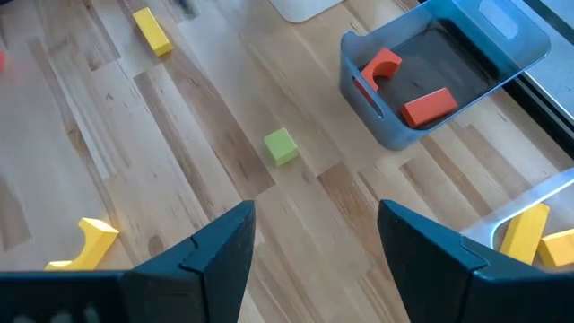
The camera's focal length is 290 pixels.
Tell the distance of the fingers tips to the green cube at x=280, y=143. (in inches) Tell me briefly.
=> About 9.0 inches straight-line.
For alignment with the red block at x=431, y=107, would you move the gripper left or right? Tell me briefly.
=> Going by the photo, right.
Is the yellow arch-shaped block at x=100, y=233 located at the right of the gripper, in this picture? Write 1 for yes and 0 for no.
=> 0
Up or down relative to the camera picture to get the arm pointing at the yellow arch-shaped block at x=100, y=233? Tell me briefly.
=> Down, in the camera frame.
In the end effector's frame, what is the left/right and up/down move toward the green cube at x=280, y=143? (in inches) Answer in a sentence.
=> Move 1.0 inches left and 1.6 inches down.
